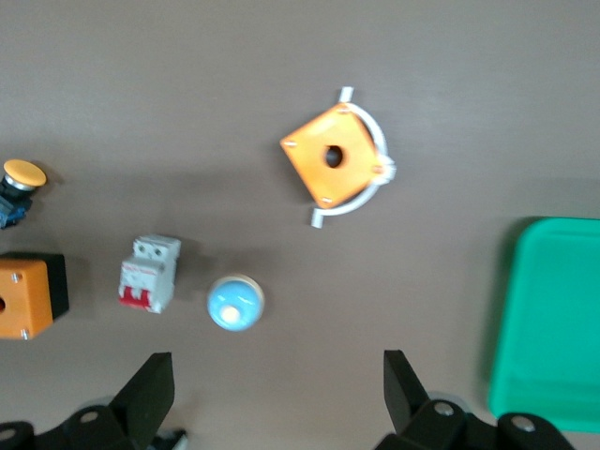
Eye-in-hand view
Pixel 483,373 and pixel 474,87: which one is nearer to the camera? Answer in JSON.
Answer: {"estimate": "pixel 474,87"}
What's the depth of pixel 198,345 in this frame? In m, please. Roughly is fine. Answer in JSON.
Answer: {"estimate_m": 0.46}
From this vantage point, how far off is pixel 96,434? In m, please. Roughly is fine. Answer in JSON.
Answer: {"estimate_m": 0.10}
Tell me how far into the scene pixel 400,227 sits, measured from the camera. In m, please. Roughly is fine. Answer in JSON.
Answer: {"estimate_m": 0.42}
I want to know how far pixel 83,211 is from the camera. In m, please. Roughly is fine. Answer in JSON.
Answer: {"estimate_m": 0.42}
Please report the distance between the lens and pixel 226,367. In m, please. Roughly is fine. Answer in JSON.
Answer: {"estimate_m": 0.47}
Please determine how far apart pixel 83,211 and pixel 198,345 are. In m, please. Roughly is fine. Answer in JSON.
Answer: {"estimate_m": 0.21}
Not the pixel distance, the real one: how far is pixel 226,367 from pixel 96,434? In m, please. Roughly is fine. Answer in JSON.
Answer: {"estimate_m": 0.39}
